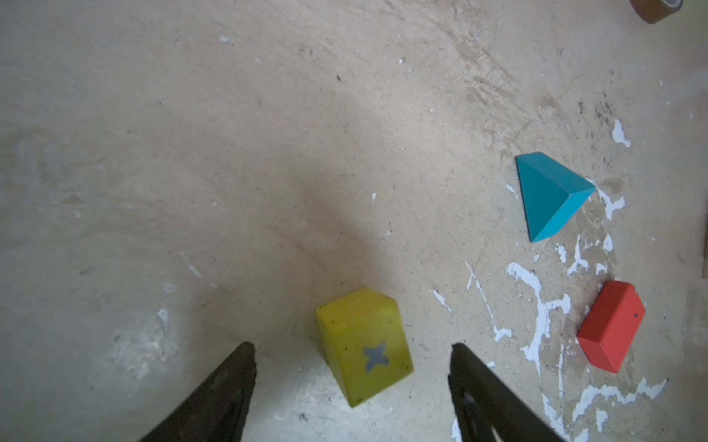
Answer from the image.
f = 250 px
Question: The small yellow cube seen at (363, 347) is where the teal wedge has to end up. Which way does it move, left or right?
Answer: left

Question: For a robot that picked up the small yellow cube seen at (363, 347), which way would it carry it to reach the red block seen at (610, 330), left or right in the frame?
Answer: right

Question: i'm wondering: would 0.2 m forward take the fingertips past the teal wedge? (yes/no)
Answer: Yes.

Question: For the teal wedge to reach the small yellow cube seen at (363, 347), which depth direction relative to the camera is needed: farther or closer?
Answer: closer

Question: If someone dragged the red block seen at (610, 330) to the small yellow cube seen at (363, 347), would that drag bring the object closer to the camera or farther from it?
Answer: closer

